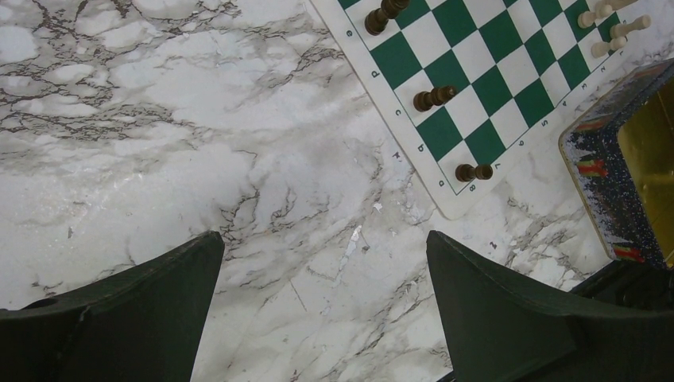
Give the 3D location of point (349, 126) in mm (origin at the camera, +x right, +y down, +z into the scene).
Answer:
(7, -55, 280)

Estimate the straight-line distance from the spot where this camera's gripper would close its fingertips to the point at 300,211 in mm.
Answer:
122

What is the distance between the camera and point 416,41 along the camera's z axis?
0.975 ft

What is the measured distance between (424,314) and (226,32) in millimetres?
283

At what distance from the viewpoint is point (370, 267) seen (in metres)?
0.291

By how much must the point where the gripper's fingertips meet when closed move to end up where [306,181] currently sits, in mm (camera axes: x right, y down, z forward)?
(-19, -29, 120)

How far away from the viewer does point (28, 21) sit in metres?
0.206

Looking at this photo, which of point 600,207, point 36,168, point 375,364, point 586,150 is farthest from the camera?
point 600,207

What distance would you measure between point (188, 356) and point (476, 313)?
94 mm

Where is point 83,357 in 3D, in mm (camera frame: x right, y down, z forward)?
(-51, 32, 68)

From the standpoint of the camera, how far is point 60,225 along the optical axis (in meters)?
0.215

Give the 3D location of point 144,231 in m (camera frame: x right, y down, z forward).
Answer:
(-0.133, 0.025, 0.231)

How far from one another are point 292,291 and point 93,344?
8.02 inches

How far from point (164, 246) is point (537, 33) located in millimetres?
393

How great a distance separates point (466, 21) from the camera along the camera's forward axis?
1.031 ft

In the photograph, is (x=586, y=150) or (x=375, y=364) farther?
(x=586, y=150)

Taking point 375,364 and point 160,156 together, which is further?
point 375,364

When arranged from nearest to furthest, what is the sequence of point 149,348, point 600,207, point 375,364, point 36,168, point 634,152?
1. point 149,348
2. point 36,168
3. point 375,364
4. point 600,207
5. point 634,152

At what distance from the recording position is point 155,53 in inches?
9.05

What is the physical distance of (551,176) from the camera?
1.181 ft

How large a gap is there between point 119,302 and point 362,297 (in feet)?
0.755

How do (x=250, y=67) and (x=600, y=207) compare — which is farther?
(x=600, y=207)

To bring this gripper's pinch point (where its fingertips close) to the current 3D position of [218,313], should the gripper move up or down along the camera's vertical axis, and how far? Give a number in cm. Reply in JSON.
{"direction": "down", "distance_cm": 6.7}

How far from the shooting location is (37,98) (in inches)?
8.22

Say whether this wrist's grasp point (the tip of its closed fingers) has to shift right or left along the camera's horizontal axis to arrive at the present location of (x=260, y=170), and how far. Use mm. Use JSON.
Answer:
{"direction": "left", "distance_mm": 53}

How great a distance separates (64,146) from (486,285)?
0.252m

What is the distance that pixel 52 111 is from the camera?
0.211 m
